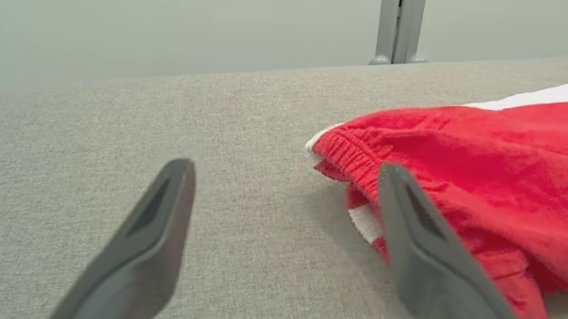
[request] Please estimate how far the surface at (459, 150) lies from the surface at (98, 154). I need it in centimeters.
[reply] around 22.8 centimeters
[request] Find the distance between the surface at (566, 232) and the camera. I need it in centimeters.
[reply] around 20.9 centimeters
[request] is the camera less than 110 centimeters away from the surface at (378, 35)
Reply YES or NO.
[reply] YES
